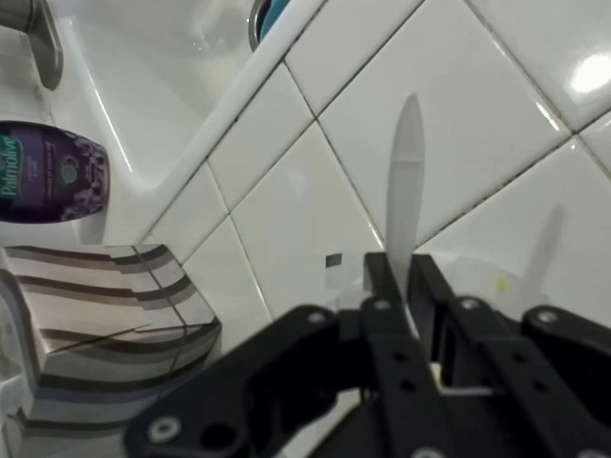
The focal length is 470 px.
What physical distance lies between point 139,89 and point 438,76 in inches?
18.78

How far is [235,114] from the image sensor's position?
0.376 meters

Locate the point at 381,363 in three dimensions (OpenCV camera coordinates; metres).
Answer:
(0.016, 0.027, 0.095)

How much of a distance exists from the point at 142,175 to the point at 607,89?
42.8 centimetres

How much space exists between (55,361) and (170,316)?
0.086m

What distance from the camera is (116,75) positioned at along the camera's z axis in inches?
24.05

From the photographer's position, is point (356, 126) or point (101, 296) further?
point (101, 296)

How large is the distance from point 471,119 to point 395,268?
113mm

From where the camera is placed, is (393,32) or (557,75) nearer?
(557,75)

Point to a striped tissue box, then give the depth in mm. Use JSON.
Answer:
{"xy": [112, 331], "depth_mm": 325}

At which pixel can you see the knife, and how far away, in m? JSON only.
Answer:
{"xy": [407, 172], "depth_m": 0.162}

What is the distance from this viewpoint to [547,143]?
8.52 inches

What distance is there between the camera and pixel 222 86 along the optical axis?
29.00 inches

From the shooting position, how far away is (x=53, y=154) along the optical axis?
1.593ft

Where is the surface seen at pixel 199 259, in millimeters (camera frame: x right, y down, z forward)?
(-92, 27, 407)

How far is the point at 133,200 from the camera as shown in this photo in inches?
19.22

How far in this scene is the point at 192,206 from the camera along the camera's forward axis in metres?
0.416

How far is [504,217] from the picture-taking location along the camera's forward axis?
0.755 ft

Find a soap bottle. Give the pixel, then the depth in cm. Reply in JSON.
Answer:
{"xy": [35, 172], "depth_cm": 47.2}

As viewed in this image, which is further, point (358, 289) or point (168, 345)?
point (168, 345)
